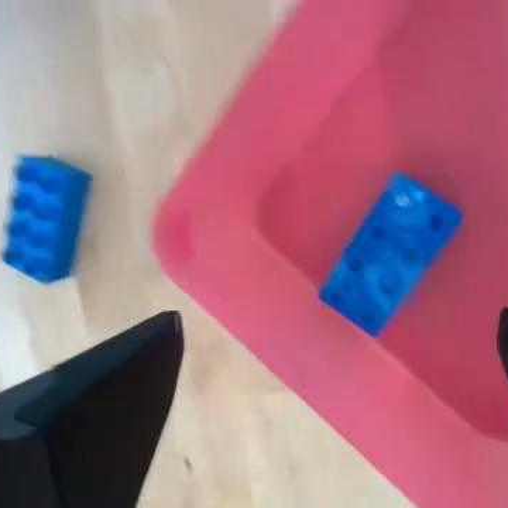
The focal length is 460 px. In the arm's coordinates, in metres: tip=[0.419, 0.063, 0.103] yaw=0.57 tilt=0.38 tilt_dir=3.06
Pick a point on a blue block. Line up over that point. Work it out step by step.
Blue block: pixel (407, 227)
Where the gripper would land: (387, 280)
Error right in the picture ≈ 0.007 m
Error up in the picture ≈ 0.023 m
Picture right, in the arm's axes = (cos(yaw), sin(yaw)) = (cos(0.57), sin(0.57)) = (0.842, 0.540)
Picture up, in the arm's axes = (-sin(yaw), cos(yaw)) = (-0.540, 0.842)
Move = error right × picture right + error up × picture up = 0.007 × (0.842, 0.540) + 0.023 × (-0.540, 0.842) = (-0.007, 0.023) m
Target = tip + move = (0.419, 0.063) + (-0.007, 0.023) = (0.412, 0.086) m
Distance to move = √((-0.007)² + 0.023²) = 0.024 m
Lined up before the move (within 0.02 m)? 0.024 ≥ 0.02, so no
